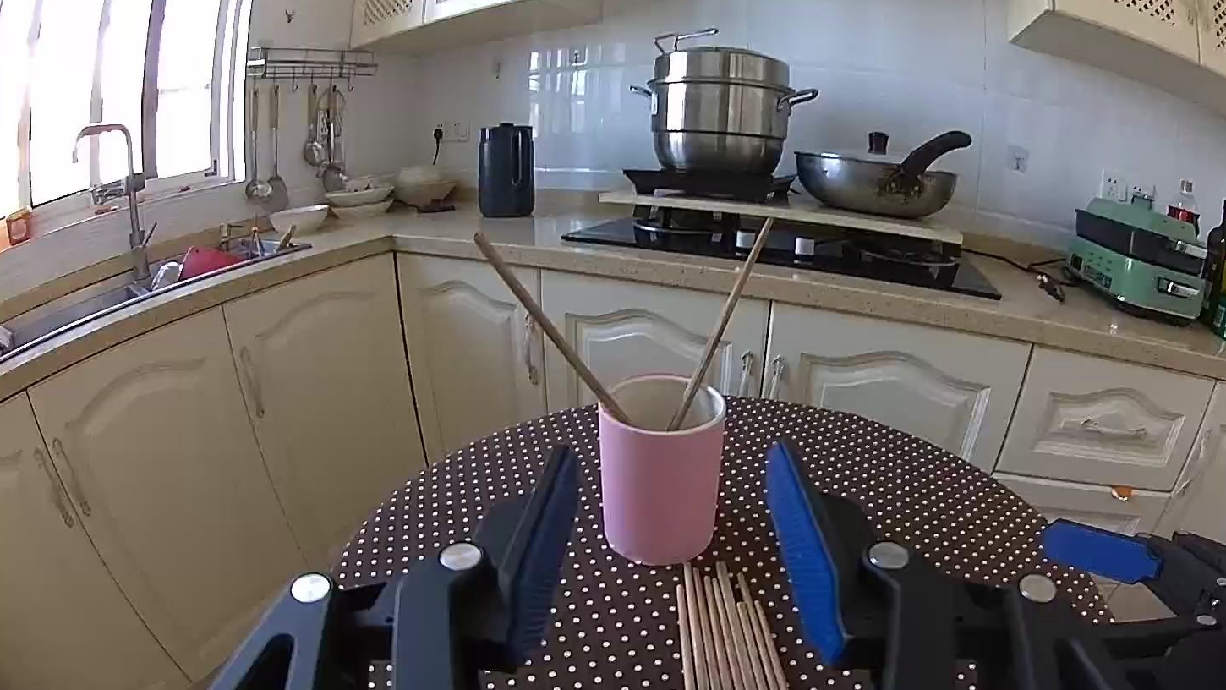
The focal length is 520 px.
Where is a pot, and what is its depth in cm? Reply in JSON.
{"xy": [845, 180], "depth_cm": 82.7}
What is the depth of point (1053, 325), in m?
0.598
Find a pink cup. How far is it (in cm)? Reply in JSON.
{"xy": [658, 478], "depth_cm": 30.7}
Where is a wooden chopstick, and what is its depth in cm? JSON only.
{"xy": [545, 321], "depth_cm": 29.7}
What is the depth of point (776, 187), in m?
0.982
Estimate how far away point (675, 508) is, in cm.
31.7
